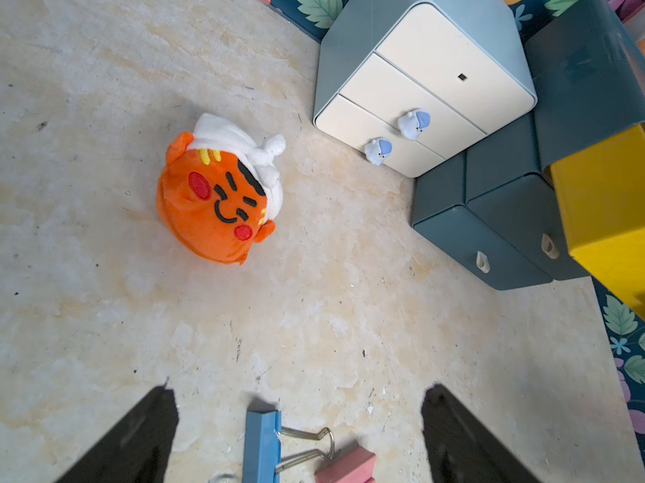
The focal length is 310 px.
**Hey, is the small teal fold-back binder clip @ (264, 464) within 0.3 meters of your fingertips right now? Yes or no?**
Yes.

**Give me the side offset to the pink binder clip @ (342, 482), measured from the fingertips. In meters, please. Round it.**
0.03 meters to the right.

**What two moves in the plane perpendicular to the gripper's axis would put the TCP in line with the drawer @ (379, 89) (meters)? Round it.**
0.08 meters to the right and 0.06 meters up.

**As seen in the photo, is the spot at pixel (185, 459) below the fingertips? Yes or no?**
Yes.

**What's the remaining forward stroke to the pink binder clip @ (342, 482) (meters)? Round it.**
0.07 meters.

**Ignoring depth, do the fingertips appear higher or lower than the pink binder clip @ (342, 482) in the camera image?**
Higher.

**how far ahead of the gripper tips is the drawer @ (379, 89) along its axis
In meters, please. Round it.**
0.28 meters.

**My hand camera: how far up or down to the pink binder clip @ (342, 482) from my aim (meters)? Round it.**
0.19 meters down.

